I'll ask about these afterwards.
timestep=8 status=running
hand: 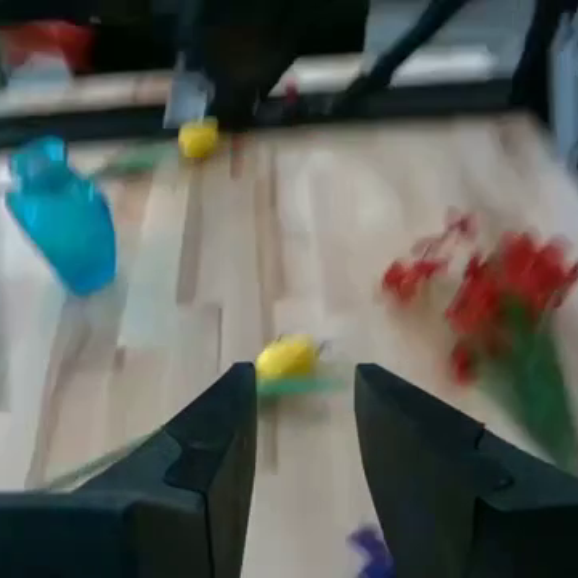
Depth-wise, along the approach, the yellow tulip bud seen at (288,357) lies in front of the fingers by 243 millimetres.
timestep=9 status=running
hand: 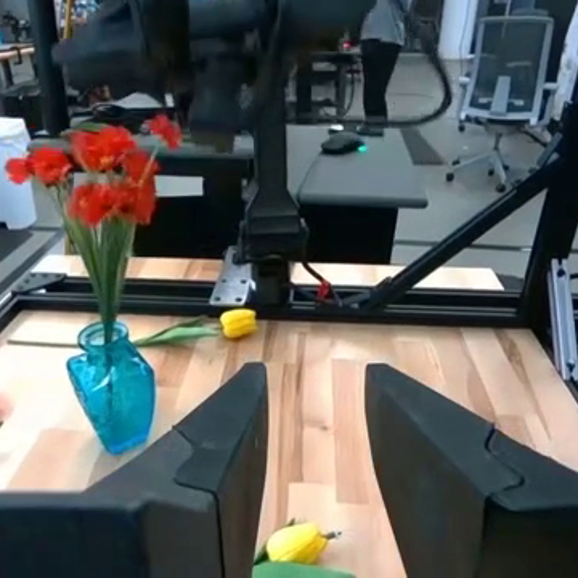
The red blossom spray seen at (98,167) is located 393 millimetres from the end effector's fingertips.
